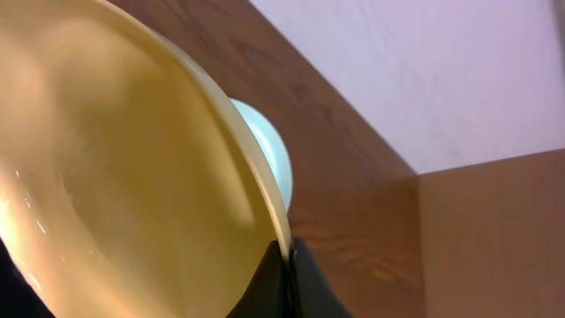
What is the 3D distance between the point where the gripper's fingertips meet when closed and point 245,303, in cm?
3.7

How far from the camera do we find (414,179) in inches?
33.72

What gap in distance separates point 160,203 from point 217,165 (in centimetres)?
4.0

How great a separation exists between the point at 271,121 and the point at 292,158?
7.1 centimetres

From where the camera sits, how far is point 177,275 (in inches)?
5.54

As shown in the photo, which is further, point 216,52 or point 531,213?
point 531,213

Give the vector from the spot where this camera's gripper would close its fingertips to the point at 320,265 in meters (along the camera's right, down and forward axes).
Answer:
(0.065, 0.138, 0.366)

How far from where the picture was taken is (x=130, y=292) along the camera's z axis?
6.01 inches

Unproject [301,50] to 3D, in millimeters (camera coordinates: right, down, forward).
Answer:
(43, -213, 569)

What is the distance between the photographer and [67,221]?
0.493 feet

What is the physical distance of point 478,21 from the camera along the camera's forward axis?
461mm

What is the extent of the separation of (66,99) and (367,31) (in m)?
0.498

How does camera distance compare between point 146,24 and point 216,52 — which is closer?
point 146,24

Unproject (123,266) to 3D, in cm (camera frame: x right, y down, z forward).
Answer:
(-8.3, 5.7, 15.0)

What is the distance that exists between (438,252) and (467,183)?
0.671 ft

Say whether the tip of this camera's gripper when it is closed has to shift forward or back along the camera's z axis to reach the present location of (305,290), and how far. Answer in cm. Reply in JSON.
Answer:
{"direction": "back", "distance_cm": 3.3}

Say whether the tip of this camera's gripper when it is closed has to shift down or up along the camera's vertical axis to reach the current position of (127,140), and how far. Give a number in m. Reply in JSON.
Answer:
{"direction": "up", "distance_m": 0.042}

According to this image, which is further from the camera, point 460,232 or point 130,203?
point 460,232

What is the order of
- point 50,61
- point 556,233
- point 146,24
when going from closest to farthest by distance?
point 50,61 < point 146,24 < point 556,233

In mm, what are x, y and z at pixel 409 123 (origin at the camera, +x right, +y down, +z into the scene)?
(316, -85, 699)

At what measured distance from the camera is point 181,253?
0.136 metres

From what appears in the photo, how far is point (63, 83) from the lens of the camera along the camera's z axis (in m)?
0.128

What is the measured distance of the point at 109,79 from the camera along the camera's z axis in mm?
121

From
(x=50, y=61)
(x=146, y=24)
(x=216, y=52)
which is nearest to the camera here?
(x=50, y=61)

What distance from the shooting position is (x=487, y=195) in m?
0.731

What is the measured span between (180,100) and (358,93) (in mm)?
585

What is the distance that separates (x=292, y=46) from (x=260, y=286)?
0.549 metres
